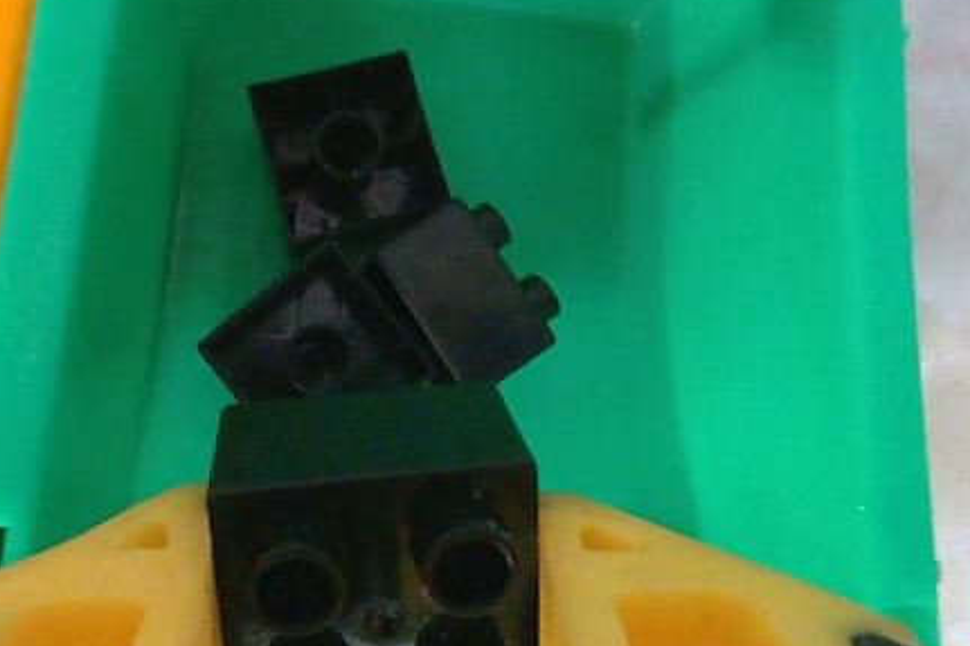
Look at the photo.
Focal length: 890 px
What horizontal-and-vertical displacement aligns the gripper with the containers at pixel (721, 113)? Roughly is fine. Reply in plain English.
Answer: 0.06m to the right and 0.02m up to line up with the containers at pixel (721, 113).
What is the remaining forward travel for the fingers to reach the containers at pixel (721, 113)? Roughly is fine. Reply in plain English.
Answer: 0.08m more.
